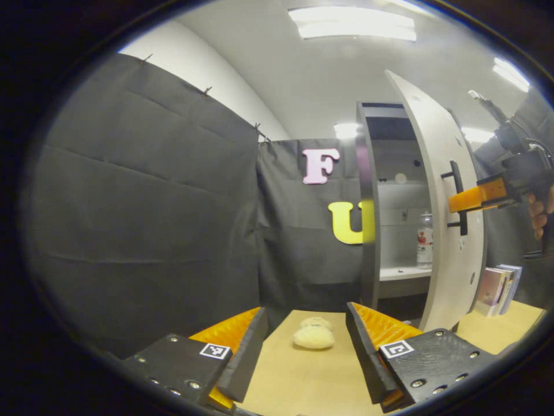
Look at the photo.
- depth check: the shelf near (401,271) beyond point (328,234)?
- No.
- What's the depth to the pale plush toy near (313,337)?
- 47.3 centimeters.
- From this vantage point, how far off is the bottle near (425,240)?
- 43.6 centimeters.
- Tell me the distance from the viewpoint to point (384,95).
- 185.5 centimeters.
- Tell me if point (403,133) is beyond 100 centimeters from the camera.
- No.
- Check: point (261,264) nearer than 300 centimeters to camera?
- Yes.
